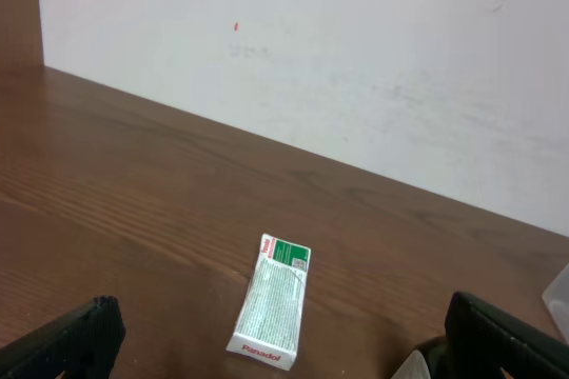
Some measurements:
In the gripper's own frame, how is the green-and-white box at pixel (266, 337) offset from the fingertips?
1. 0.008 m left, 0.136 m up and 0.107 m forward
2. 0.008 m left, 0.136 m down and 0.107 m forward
2
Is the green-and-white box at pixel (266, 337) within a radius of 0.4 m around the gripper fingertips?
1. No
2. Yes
2
